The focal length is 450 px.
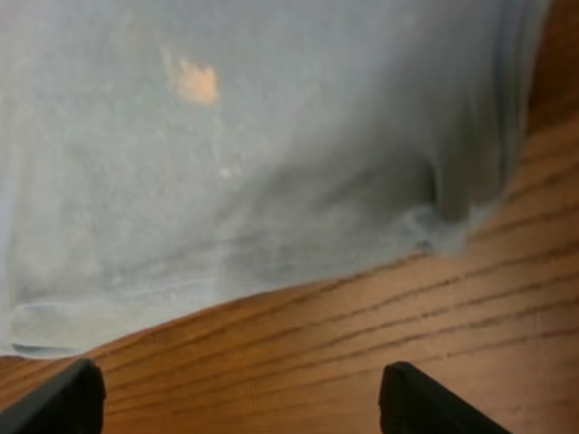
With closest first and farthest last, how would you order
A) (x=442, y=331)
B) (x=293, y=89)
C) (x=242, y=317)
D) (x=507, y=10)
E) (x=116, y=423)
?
(x=507, y=10) → (x=293, y=89) → (x=442, y=331) → (x=242, y=317) → (x=116, y=423)

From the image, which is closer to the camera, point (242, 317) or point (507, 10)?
point (507, 10)

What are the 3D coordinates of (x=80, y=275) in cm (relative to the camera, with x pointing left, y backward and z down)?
(9.0, -18.5, 2.5)

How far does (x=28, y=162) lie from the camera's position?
0.576ft

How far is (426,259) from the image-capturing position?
0.500 ft

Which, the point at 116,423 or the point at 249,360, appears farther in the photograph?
the point at 116,423

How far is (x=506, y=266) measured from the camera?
5.76 inches

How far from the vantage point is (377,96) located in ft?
0.438

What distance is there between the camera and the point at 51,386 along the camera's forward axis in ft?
0.242

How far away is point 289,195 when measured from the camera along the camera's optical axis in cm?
15.2

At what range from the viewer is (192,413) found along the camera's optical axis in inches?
8.44

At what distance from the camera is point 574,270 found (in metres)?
0.142

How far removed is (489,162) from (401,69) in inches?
1.44

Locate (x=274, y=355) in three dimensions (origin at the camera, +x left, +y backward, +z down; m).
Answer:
(0.007, -0.186, 0.058)

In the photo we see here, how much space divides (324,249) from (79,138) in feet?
0.333

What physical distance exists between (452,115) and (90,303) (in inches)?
5.87

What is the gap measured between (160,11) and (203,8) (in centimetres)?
1.5

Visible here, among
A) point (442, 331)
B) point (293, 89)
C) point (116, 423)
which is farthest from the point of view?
point (116, 423)

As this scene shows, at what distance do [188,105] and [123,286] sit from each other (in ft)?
0.254

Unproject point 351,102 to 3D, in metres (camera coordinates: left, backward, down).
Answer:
(-0.018, -0.136, -0.034)

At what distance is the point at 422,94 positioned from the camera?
0.130 meters

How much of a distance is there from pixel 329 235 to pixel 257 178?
31 millimetres
